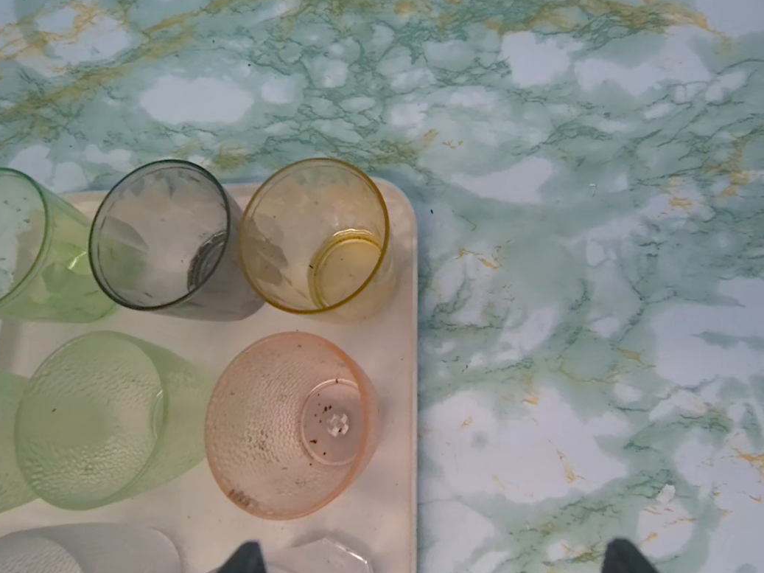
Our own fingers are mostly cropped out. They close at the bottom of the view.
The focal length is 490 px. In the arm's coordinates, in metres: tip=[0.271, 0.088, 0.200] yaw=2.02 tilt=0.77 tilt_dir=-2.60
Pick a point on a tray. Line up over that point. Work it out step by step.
Tray: pixel (188, 510)
Spot straight below the gripper: (456, 487)
Gap right in the image ~ -0.155 m
Gap up in the image ~ -0.013 m
Image right, in the arm's axes = (cos(yaw), sin(yaw)) = (cos(2.02), sin(2.02)) = (-0.434, 0.901)
Image up, in the arm's axes = (-sin(yaw), cos(yaw)) = (-0.901, -0.434)
Move = gap right * image right + gap up * image up = -0.155 * (-0.434, 0.901) + (-0.013) * (-0.901, -0.434) = (0.079, -0.134) m
Goal = tip + move = (0.271, 0.088) + (0.079, -0.134) = (0.350, -0.046) m
Length of the move = sqrt(0.079**2 + (-0.134)**2) = 0.156 m
Lined up already (within 0.02 m)? 0.156 >= 0.02, so no
